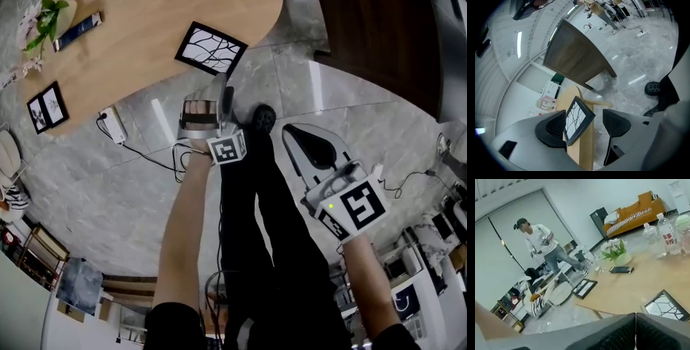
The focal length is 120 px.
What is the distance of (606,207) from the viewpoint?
3588mm

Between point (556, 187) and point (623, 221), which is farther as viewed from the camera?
point (556, 187)

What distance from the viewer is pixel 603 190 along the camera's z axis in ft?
10.66

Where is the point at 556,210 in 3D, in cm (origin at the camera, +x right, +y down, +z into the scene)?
(-90.7, -165.7, 376.9)

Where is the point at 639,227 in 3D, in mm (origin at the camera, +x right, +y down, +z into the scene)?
(1485, -1043, 2889)

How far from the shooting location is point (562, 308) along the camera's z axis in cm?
209.0

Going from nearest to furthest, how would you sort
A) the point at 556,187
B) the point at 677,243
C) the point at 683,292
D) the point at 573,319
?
the point at 683,292
the point at 677,243
the point at 573,319
the point at 556,187

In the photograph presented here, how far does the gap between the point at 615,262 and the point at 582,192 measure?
3974 mm

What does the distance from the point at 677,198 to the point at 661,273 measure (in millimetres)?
2493

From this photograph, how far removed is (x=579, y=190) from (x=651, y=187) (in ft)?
8.22

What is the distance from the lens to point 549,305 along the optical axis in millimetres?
2524

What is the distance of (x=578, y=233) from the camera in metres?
3.97

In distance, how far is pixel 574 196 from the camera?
12.840 ft

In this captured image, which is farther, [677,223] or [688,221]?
[677,223]

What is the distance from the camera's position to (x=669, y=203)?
2.12 meters

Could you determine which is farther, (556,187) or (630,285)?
(556,187)

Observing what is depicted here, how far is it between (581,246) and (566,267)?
87.5 cm

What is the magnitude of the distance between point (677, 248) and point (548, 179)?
4.32m

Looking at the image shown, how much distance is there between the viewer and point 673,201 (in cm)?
202.7

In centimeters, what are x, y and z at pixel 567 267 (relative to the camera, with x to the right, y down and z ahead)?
(-44.0, 7.9, 365.1)

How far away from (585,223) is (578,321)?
131.17 inches

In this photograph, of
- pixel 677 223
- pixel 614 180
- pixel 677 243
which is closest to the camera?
pixel 677 223

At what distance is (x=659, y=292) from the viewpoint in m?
0.36
